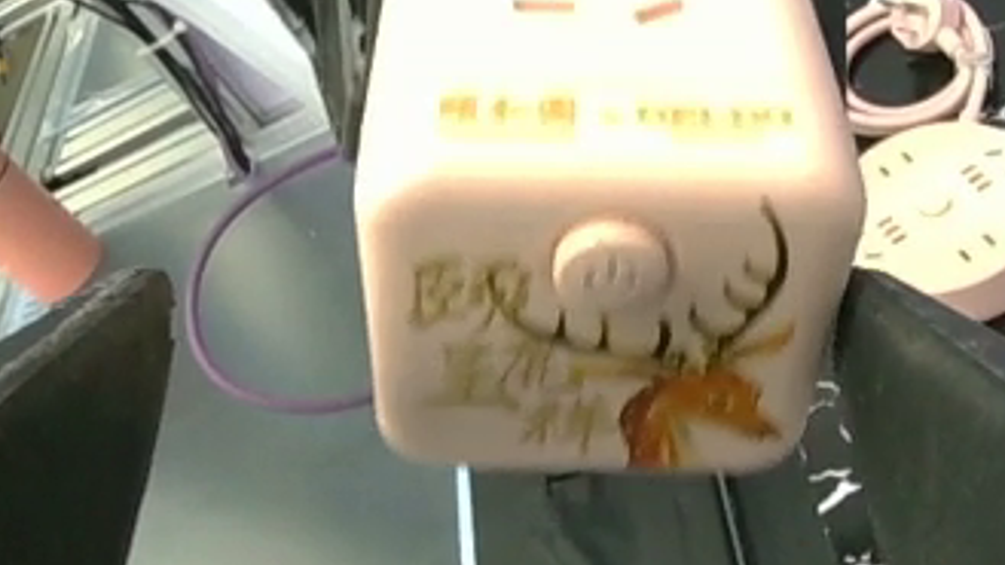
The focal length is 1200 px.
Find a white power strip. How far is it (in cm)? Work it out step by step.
Pixel: (612, 178)
Edges: (355, 187), (859, 187)
Size in the image = 859 − 355 = 504 px
Physical size ≈ 5.4 cm
Distance = focal length × physical size / size in the image = 1200 × 5.4 / 504 = 12.9 cm
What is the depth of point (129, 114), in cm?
105.1
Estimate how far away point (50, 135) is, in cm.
109.5
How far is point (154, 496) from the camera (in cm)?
70.5
